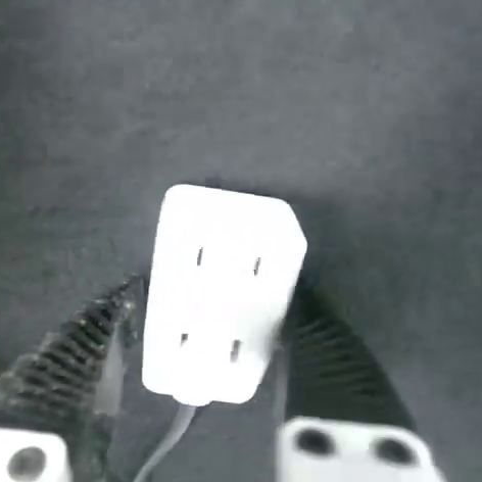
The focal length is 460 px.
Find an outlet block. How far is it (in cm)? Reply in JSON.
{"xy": [222, 292], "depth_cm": 10.2}
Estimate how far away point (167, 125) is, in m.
0.100
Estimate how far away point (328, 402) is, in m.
0.085
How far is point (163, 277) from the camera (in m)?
0.100
